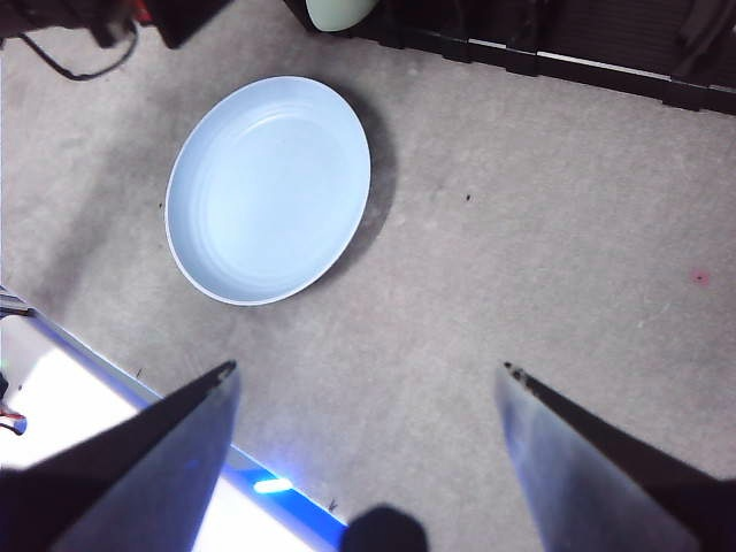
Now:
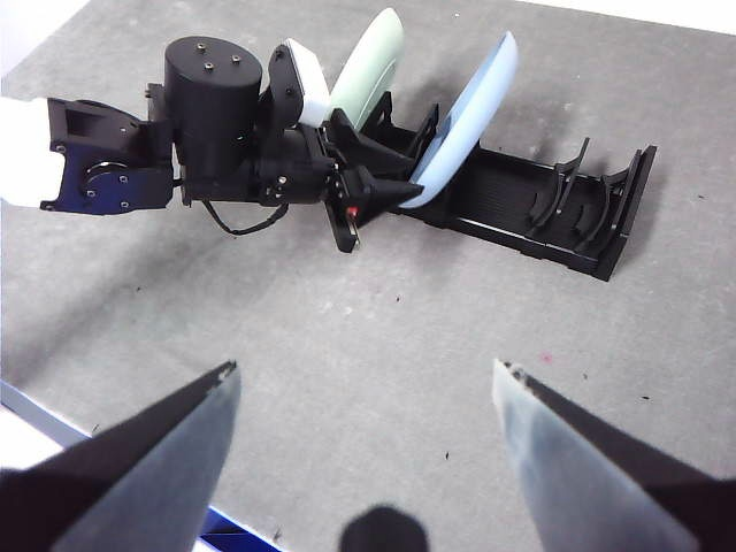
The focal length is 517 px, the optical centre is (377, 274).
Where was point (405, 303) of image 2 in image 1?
[478, 201]
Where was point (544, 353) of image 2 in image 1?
[697, 269]
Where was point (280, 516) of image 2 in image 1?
[333, 484]
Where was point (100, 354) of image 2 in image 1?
[133, 288]
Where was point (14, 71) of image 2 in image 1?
out of view
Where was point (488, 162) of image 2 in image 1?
out of view
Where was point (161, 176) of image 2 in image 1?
moved
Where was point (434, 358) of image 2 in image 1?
[521, 282]
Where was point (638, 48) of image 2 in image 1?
out of view
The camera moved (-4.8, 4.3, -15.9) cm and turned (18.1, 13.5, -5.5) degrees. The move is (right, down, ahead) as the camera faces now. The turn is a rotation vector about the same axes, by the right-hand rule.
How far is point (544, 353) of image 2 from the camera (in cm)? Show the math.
Same point in image 1: (697, 269)
Lens distortion: small
Corrected for the turn = (697, 269) rotated by (-18.1, -13.5, 5.5) degrees = (551, 453)
Parallax in y = 453 − 353 = 100 px
Pixels from centre = 453 − 274 = 179 px
Depth = (focal length × move down − pixels from centre × move ahead) ÷ parallax = (517 × 4.3 − 179 × (-15.9)) ÷ 100 = (2223.1 − (-2846.1)) ÷ 100 = 5069.2 ÷ 100 = 50.7 cm
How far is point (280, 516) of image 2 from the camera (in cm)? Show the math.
Same point in image 1: (333, 484)
Lens distortion: small
Corrected for the turn = (333, 484) rotated by (-18.1, -13.5, 5.5) degrees = (144, 720)
Parallax in y = 720 − 516 = 204 px
Pixels from centre = 720 − 274 = 446 px
Depth = (focal length × move down − pixels from centre × move ahead) ÷ parallax = (517 × 4.3 − 446 × (-15.9)) ÷ 204 = (2223.1 − (-7091.4)) ÷ 204 = 9314.5 ÷ 204 = 45.7 cm
